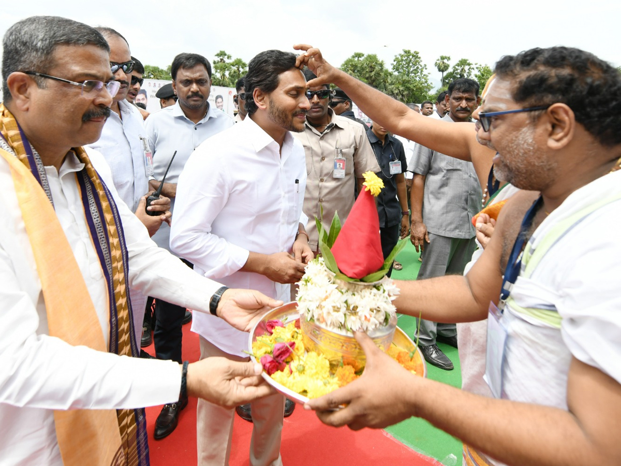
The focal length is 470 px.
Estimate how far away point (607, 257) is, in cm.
66.6
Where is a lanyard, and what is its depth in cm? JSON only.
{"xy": [518, 250], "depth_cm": 89.9}
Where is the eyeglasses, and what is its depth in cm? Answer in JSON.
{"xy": [84, 85], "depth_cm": 91.7}
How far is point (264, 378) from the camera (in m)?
0.91
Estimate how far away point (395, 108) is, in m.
1.53
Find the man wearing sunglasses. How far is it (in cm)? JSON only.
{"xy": [128, 153], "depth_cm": 180.0}
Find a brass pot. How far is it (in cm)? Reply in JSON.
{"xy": [343, 343], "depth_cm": 88.3}
